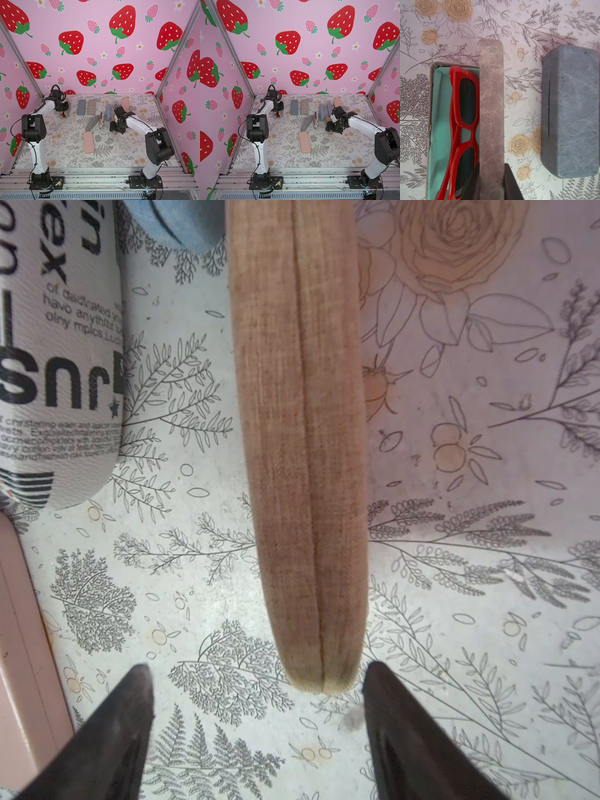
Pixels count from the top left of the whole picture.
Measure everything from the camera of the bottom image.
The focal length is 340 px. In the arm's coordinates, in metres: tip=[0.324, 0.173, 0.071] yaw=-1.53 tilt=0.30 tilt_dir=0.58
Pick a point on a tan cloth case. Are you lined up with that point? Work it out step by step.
Tan cloth case: at (301, 433)
Going straight down, the gripper lands at: (279, 587)
Gap right in the image ≈ 0.010 m
Gap up in the image ≈ 0.066 m
Image right, in the arm's axes = (cos(yaw), sin(yaw)) = (cos(-1.53), sin(-1.53)) = (0.041, -0.999)
Image up, in the arm's axes = (-sin(yaw), cos(yaw)) = (0.999, 0.041)
Move = gap right × image right + gap up × image up = 0.010 × (0.041, -0.999) + 0.066 × (0.999, 0.041) = (0.066, -0.007) m
Target = tip + move = (0.324, 0.173) + (0.066, -0.007) = (0.390, 0.166) m
Distance to move = √(0.066² + (-0.007)²) = 0.066 m
Lined up (within 0.02 m)? 0.066 ≥ 0.02, so no
